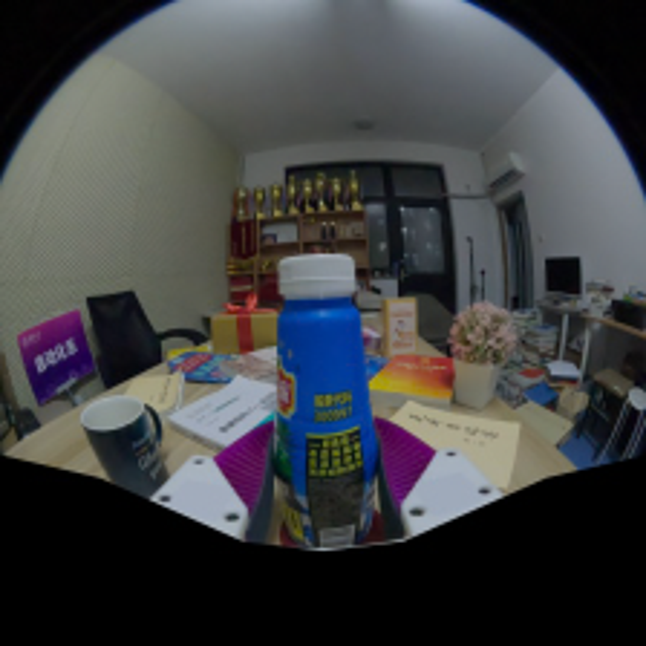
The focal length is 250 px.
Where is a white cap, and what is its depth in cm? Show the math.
Pixel: (318, 278)
Endpoints: (317, 255), (317, 298)
Apparent span = 298 - 255 = 43 px
Actual span ≈ 1.7 cm
Distance from the camera = focal length * actual span / apparent span = 250 * 1.7 / 43 = 9.9 cm
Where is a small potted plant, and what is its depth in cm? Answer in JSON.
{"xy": [480, 347], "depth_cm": 31.1}
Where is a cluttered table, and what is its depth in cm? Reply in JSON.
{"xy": [497, 439], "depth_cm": 22.6}
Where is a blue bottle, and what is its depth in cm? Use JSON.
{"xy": [324, 405], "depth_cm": 9.4}
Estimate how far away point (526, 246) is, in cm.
236.3
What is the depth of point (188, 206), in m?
2.192
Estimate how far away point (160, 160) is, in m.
1.562
